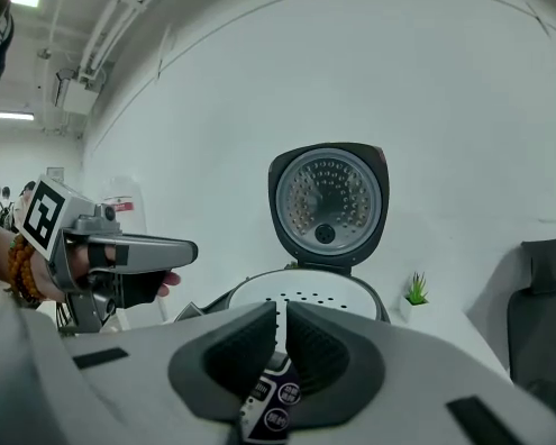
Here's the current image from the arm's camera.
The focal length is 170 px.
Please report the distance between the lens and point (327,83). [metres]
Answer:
0.46 m
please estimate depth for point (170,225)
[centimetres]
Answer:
89 cm
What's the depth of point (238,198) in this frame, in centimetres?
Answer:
66 cm
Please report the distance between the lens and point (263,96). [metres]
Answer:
0.56 m
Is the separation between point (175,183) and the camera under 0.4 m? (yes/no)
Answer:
no
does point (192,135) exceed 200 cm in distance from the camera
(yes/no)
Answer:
no
